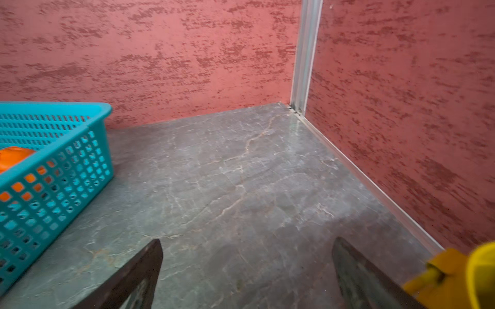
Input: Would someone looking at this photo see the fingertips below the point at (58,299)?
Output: No
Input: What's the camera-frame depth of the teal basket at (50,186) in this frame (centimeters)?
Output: 19.6
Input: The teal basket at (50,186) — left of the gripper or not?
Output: Yes
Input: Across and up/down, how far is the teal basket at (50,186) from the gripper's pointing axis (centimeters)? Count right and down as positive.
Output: (-22.1, 3.2)
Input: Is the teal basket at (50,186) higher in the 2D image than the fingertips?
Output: Yes
